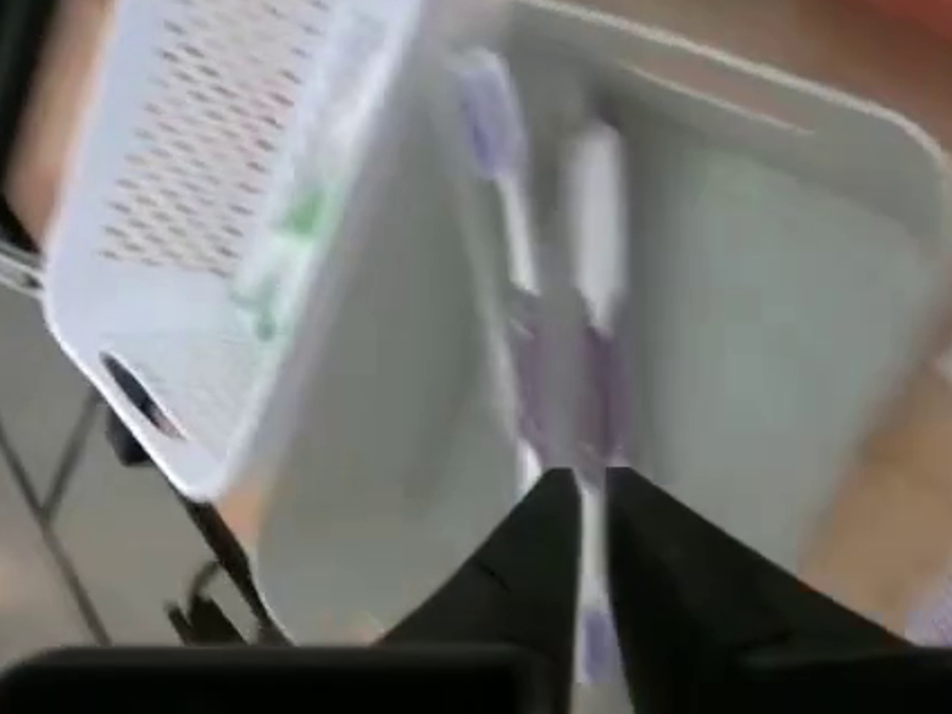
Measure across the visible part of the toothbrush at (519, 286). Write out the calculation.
Real size ≈ 12.8 cm
Opposite edges: (481, 47), (547, 455)
Apparent size = sqrt((547 - 481)^2 + (455 - 47)^2) = 413 px
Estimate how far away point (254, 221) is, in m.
0.36
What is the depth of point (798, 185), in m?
0.22
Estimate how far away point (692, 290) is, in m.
0.24
